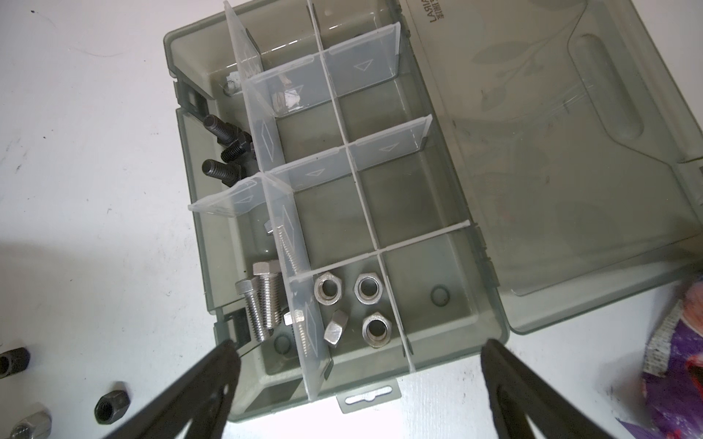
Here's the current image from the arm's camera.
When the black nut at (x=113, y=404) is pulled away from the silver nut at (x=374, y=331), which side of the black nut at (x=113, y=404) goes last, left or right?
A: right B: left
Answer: A
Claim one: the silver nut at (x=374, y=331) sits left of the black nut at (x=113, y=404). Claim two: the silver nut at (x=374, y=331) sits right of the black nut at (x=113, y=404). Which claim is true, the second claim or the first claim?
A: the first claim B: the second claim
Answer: B
